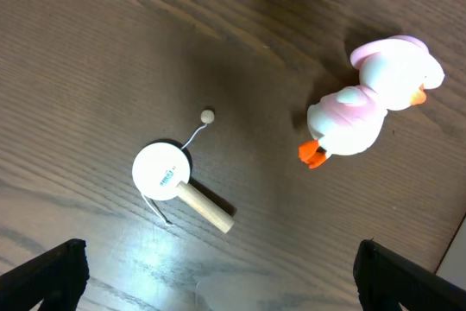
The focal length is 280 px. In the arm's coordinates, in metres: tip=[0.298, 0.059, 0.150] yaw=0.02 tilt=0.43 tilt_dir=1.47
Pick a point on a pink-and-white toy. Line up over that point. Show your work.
Pink-and-white toy: pixel (393, 61)
Where the gripper would land: (206, 187)
Gap right in the image ≈ 0.138 m
Gap up in the image ≈ 0.101 m
Image right, in the arm's axes = (cos(yaw), sin(yaw)) = (cos(0.02), sin(0.02)) = (1.000, 0.020)
Image up, in the arm's axes = (-sin(yaw), cos(yaw)) = (-0.020, 1.000)
Move = gap right * image right + gap up * image up = 0.138 * (1.000, 0.020) + 0.101 * (-0.020, 1.000) = (0.136, 0.104) m
Goal = tip + move = (0.298, 0.059) + (0.136, 0.104) = (0.434, 0.163) m
Distance to move = sqrt(0.136^2 + 0.104^2) = 0.171 m
Lined up before the move (within 0.02 m)? 0.171 >= 0.02, so no
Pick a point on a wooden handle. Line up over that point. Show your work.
Wooden handle: pixel (192, 197)
Where the gripper would land: (206, 187)
Gap right in the image ≈ -0.011 m
Gap up in the image ≈ -0.006 m
Image right, in the arm's axes = (cos(yaw), sin(yaw)) = (cos(0.02), sin(0.02)) = (1.000, 0.020)
Image up, in the arm's axes = (-sin(yaw), cos(yaw)) = (-0.020, 1.000)
Move = gap right * image right + gap up * image up = -0.011 * (1.000, 0.020) + (-0.006) * (-0.020, 1.000) = (-0.011, -0.006) m
Goal = tip + move = (0.298, 0.059) + (-0.011, -0.006) = (0.287, 0.053) m
Distance to move = sqrt((-0.011)^2 + (-0.006)^2) = 0.013 m
Lined up before the move (within 0.02 m)? 0.013 < 0.02, so yes
